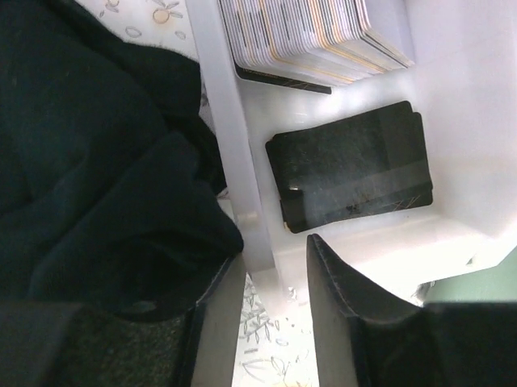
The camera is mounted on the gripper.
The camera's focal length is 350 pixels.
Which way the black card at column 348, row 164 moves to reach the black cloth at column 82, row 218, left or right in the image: left.
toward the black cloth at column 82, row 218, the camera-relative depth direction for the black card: closer
